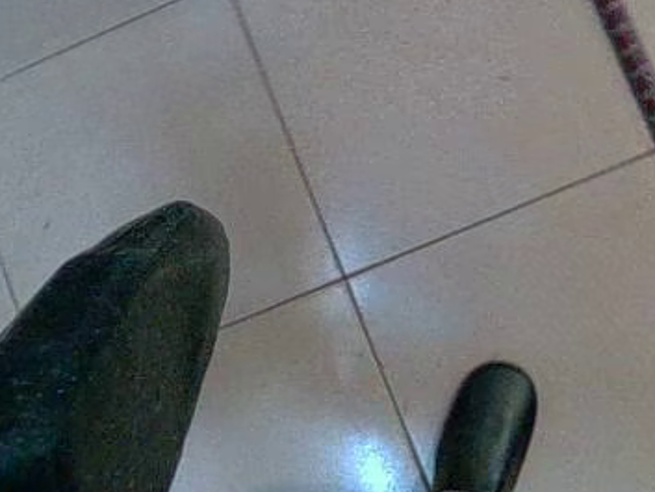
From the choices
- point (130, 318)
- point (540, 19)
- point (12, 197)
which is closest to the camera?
point (130, 318)

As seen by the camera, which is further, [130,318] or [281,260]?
[281,260]

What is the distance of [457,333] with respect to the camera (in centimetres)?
65.3

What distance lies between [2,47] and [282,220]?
313 mm

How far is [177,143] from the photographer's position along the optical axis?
0.692m

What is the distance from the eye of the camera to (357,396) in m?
0.666

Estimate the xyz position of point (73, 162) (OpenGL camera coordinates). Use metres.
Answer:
(-0.233, 0.078, -0.708)

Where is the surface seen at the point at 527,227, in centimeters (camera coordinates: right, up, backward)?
(17.4, 1.6, -63.9)

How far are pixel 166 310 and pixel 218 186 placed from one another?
613mm

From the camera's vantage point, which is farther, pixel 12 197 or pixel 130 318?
pixel 12 197

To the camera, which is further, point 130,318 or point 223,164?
point 223,164

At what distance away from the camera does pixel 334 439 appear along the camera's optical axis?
2.195 feet

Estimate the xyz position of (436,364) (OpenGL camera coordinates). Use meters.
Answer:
(0.096, -0.103, -0.656)

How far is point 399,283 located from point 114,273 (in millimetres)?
591

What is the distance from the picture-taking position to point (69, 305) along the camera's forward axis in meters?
0.073

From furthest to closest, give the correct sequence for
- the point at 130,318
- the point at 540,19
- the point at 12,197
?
the point at 12,197 → the point at 540,19 → the point at 130,318

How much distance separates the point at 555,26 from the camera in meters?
0.629

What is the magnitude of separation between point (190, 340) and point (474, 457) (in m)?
0.580

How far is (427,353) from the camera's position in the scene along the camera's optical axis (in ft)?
2.156

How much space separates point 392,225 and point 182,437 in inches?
22.60

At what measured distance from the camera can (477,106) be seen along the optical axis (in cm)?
64.3

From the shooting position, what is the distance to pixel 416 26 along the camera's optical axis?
652mm

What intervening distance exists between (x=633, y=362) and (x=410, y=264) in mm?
208
